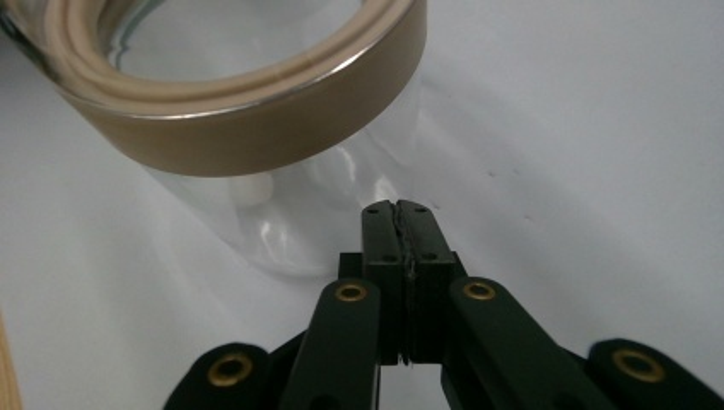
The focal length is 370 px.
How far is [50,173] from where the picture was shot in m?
0.172

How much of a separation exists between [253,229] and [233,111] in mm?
82

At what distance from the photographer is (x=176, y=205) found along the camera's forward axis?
6.23 inches

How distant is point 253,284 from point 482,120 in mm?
119

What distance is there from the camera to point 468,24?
0.193 meters

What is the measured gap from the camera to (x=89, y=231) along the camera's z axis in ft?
0.512

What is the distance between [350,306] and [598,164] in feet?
0.439

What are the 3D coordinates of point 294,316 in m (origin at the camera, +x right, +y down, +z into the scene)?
(-0.024, 0.040, 0.133)

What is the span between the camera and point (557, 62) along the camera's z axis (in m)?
0.177

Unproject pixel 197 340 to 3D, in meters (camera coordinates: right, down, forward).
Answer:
(-0.058, 0.049, 0.131)

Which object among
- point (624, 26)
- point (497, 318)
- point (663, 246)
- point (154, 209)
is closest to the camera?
point (497, 318)

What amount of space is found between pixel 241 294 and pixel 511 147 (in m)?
0.124

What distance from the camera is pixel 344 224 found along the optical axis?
141 millimetres

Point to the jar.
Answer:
(258,120)

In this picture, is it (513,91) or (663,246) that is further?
(513,91)

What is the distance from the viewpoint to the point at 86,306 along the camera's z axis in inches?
5.54

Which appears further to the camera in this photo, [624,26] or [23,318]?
[624,26]

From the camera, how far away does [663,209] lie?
0.457 ft
